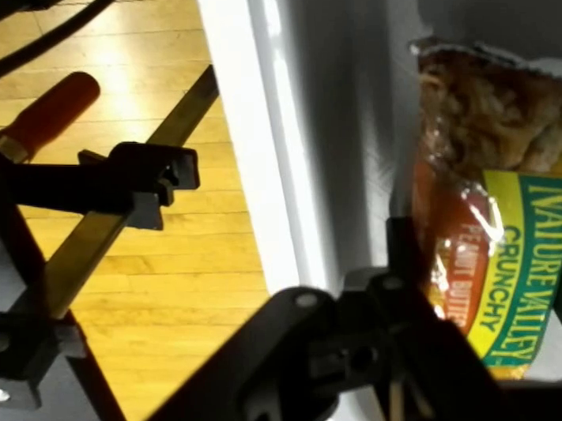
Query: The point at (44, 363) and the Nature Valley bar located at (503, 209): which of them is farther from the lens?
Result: point at (44, 363)
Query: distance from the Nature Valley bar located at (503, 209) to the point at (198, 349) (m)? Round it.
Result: 1.57
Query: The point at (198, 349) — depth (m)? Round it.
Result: 1.64
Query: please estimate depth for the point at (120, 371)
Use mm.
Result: 1749
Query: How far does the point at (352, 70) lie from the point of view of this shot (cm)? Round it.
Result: 15
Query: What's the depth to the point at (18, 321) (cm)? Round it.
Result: 22
